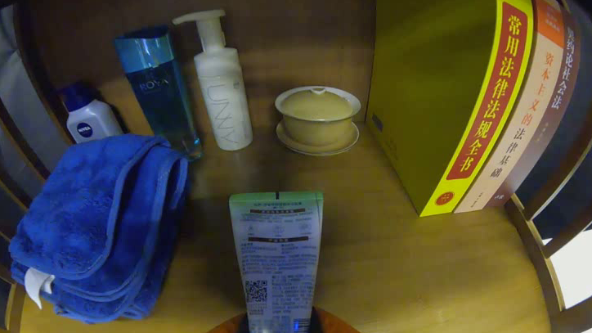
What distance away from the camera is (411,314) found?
0.16 metres

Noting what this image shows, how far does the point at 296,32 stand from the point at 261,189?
19.4 cm

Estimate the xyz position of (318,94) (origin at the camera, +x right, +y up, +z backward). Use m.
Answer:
(0.024, 0.088, -0.275)

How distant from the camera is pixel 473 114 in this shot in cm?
14.6

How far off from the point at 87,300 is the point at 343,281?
0.20 m

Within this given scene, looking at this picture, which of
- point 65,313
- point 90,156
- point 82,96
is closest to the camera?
point 65,313

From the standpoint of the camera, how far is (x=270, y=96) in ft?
1.01

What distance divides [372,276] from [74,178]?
26.1 cm

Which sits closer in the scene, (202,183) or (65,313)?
(65,313)

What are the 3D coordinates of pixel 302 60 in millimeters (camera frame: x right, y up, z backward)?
(9, 136, -277)

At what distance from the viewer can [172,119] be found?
0.25 meters

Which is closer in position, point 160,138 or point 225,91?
point 160,138

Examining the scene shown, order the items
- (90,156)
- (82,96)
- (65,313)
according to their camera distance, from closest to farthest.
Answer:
(65,313), (90,156), (82,96)

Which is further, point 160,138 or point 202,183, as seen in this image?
point 202,183

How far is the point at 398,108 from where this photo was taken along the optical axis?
0.25 m

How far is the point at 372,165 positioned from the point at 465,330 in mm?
211

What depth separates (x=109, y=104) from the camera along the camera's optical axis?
27.4cm

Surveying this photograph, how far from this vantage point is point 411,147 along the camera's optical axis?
0.775ft

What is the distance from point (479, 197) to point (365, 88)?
193 millimetres

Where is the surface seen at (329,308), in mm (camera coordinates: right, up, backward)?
(25, -114, -165)

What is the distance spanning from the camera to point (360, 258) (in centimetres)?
19.8

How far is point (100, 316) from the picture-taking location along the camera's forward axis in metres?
0.12

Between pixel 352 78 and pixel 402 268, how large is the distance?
9.44 inches
